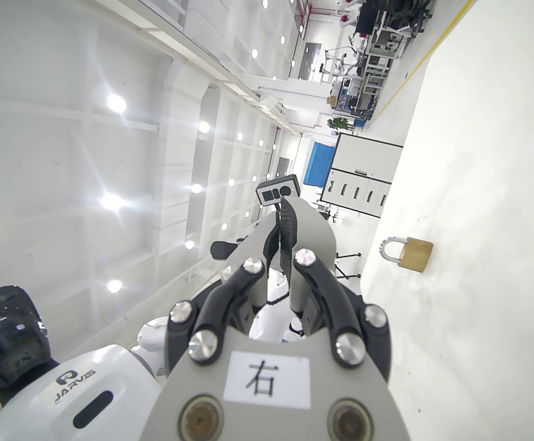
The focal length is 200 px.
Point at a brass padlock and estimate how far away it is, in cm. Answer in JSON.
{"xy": [412, 254], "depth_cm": 29.6}
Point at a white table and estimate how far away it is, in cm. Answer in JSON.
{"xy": [467, 175], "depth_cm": 24.6}
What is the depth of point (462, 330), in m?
0.186
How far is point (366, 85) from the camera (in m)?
5.514
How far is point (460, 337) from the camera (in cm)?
18.6
